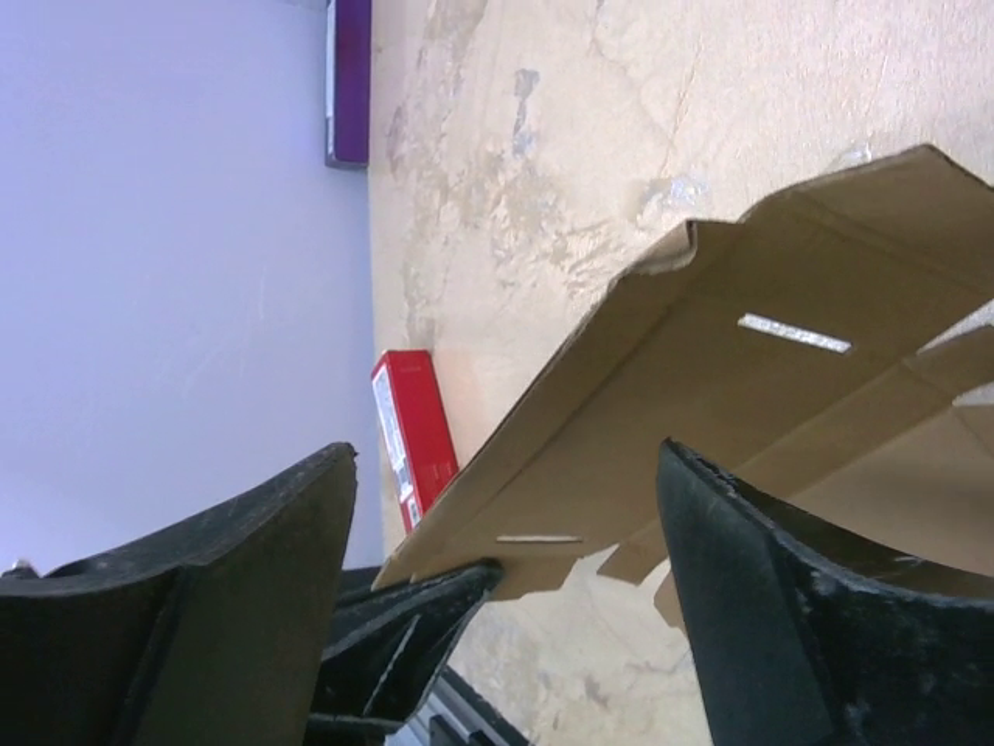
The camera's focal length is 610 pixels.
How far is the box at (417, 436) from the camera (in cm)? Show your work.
Actual size ≈ 5.7 cm
Endpoints: (386, 445), (448, 429)
Apparent size = √((448 − 386)² + (445 − 429)²) = 64 px
Distance = focal length × actual size ÷ apparent size = 610 × 5.7 ÷ 64 = 54.3 cm
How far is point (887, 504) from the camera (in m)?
0.202
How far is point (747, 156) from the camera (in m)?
0.253
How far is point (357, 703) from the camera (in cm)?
24.2
